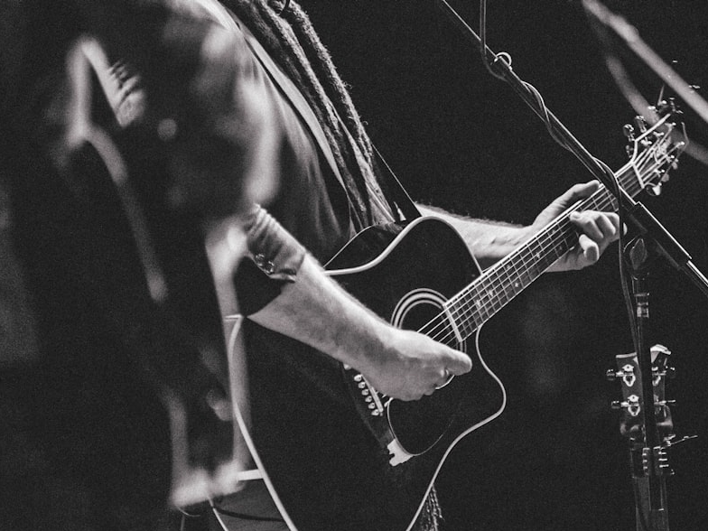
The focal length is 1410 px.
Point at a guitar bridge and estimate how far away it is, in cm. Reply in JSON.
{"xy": [374, 415], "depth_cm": 205.9}
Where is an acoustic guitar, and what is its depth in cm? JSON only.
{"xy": [365, 433], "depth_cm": 205.3}
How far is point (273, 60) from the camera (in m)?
2.226
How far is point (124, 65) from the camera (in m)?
1.420
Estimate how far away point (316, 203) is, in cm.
216.6
